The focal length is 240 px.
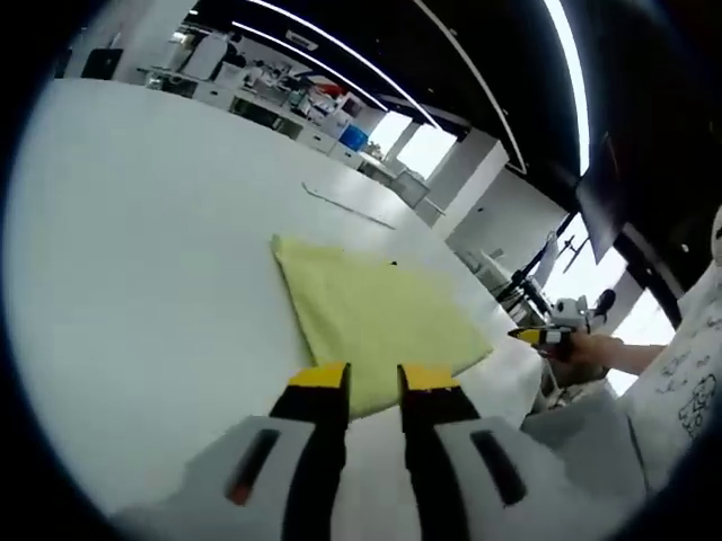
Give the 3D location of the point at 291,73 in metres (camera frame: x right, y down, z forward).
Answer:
(-2.112, -5.005, 4.520)

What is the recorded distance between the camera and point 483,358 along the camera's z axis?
37.5 cm

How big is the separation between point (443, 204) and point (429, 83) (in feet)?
8.404

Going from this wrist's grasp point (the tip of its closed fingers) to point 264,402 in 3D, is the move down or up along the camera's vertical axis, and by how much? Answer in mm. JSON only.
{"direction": "down", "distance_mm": 43}

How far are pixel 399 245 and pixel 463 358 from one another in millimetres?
339

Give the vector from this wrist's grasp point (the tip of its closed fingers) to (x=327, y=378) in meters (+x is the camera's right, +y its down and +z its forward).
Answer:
(-0.017, 0.000, -0.029)

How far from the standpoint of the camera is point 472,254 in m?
3.172

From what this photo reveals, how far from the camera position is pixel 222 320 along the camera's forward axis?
0.155m

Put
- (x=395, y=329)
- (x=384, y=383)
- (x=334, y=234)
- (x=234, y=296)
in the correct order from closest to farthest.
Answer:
(x=234, y=296) < (x=384, y=383) < (x=395, y=329) < (x=334, y=234)

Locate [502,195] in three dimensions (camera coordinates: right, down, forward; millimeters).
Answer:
(3010, -1557, 4717)

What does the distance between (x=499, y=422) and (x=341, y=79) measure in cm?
753.7

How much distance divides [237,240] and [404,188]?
2.848m

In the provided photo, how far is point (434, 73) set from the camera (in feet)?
10.320

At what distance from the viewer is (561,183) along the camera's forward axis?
132.15 inches

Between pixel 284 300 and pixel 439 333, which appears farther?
pixel 439 333

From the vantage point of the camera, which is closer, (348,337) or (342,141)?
(348,337)

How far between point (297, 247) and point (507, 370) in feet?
1.489

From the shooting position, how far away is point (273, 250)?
26.4 cm

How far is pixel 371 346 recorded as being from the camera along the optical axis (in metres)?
0.237

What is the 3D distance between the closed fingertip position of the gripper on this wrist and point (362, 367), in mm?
93

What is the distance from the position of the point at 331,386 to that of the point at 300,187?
0.473 meters

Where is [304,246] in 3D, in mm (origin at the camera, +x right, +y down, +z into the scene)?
(-89, -22, 303)

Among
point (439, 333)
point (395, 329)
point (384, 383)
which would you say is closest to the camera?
point (384, 383)

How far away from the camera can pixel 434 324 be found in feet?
1.186

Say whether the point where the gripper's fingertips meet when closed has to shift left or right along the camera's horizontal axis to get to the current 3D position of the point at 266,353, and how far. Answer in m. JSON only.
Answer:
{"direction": "left", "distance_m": 0.078}

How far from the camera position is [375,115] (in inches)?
249.04
